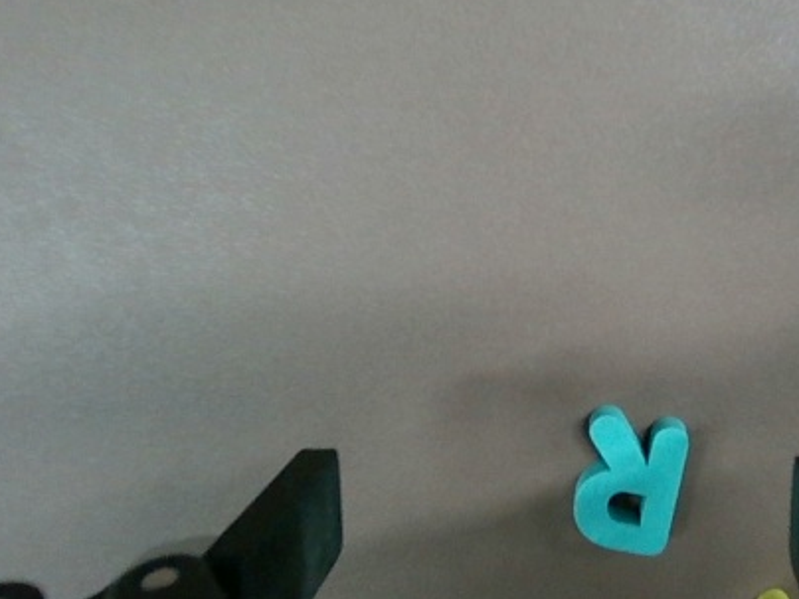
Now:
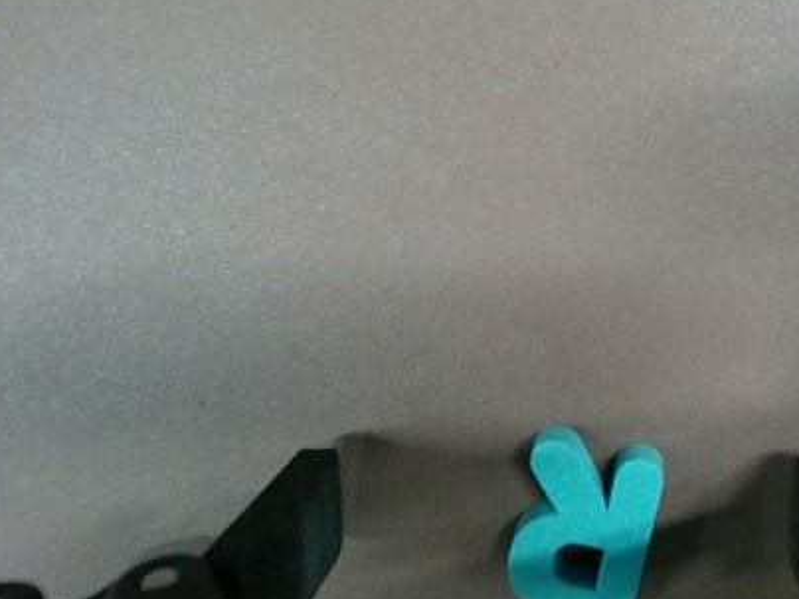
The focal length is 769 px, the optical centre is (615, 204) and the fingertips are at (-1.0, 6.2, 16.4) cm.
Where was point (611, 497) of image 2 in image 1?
[649, 457]
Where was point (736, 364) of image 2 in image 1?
[739, 355]
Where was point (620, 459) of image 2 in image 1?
[654, 428]
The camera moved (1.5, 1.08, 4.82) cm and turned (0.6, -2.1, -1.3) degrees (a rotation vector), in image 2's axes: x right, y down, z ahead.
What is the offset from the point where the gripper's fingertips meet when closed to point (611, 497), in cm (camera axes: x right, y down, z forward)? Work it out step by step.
Same point in image 1: (649, 457)
Lens distortion: small
Without the rotation = (649, 457) rotated by (-0.6, 2.1, 1.3) degrees = (672, 468)
Parallax in x = 672 - 611 = 61 px
Pixels from centre = 672 - 615 = 57 px
Depth = (focal length * move right - pixels from centre * move ahead) / parallax = (769 * 1.5 - 57 * 4.82) / 61 = (1153.5 - 274.74) / 61 = 878.76 / 61 = 14.4 cm
Right of the camera = (x - centre x) * depth / focal length = (611 - 615) * 14.4 / 769 = -0.1 cm
Down from the camera = (y - centre y) * depth / focal length = (497 - 204) * 14.4 / 769 = 5.5 cm
From the fingertips = (right, down, depth) - fingertips = (-0.1, 5.5, 14.4) - (-1.0, 6.2, 16.4) = (0.9, -0.7, -2.0) cm
Between the fingers? yes
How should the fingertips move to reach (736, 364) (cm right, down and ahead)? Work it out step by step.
Same point in image 1: (739, 355)
Lens distortion: small
Without the rotation = (739, 355) rotated by (-0.6, 2.1, 1.3) degrees = (765, 368)
Parallax in x = 765 - 736 = 29 px
Pixels from centre = 765 - 615 = 150 px
Depth = (focal length * move right - pixels from centre * move ahead) / parallax = (769 * 1.5 - 150 * 4.82) / 29 = (1153.5 - 723) / 29 = 430.5 / 29 = 14.8 cm
Right of the camera = (x - centre x) * depth / focal length = (736 - 615) * 14.8 / 769 = 2.3 cm
Down from the camera = (y - centre y) * depth / focal length = (364 - 204) * 14.8 / 769 = 3.1 cm
From the fingertips = (right, down, depth) - fingertips = (2.3, 3.1, 14.8) - (-1.0, 6.2, 16.4) = (3.3, -3.1, -1.6) cm
Between the fingers? no
